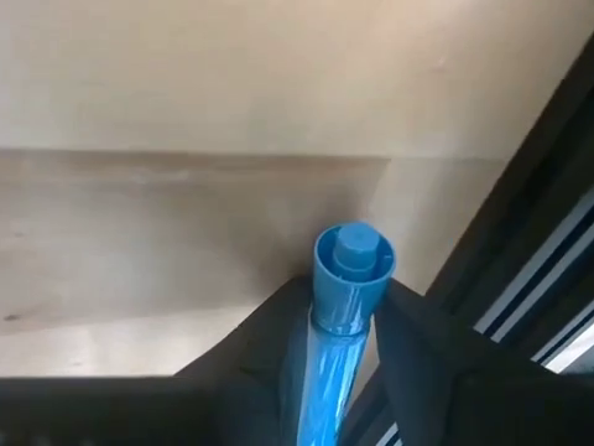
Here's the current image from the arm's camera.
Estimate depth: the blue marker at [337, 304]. Depth: 0.091 meters.
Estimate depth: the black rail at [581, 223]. Depth: 0.099 meters.
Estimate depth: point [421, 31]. Depth: 0.068 meters.
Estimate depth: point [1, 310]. Depth: 0.081 meters.
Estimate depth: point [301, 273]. Depth: 0.103 meters.
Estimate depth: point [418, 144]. Depth: 0.085 meters.
